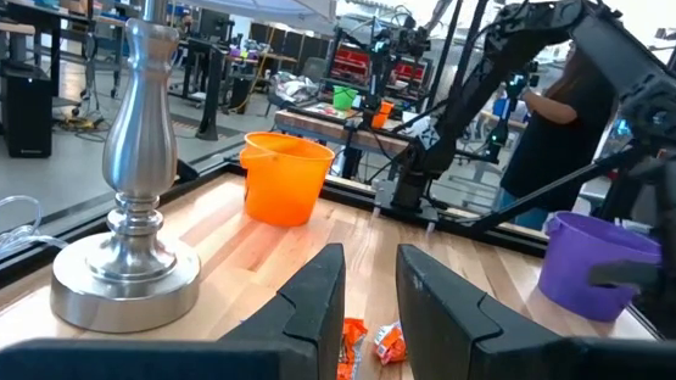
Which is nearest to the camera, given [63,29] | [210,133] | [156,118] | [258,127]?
[156,118]

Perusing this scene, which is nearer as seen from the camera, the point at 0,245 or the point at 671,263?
the point at 671,263

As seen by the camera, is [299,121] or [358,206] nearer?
[358,206]

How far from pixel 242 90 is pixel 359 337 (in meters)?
5.71

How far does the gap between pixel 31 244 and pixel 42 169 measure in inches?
123.63

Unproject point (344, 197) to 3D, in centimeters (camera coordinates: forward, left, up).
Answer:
(82.3, -1.3, -1.7)

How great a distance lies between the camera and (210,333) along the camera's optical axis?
358 mm

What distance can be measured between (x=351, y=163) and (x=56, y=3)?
3.39 metres

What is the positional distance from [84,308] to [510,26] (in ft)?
2.05

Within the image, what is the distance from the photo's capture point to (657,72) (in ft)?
1.35

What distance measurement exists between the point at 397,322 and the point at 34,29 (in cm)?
420.0

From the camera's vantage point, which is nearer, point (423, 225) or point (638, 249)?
point (638, 249)

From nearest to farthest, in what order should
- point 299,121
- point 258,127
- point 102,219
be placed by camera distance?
1. point 102,219
2. point 299,121
3. point 258,127

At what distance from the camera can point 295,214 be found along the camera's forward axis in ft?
2.10

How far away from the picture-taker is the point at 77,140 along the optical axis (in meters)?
3.72

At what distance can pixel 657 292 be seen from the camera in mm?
353

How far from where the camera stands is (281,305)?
69mm

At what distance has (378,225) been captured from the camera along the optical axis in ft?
2.41

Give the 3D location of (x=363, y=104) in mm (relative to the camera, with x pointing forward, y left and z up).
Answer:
(2045, -132, 442)

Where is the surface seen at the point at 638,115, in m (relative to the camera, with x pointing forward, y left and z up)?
(0.405, -0.311, 0.077)

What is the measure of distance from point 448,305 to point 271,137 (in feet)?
2.13

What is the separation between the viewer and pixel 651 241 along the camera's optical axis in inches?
22.17

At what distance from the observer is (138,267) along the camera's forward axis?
1.171 ft
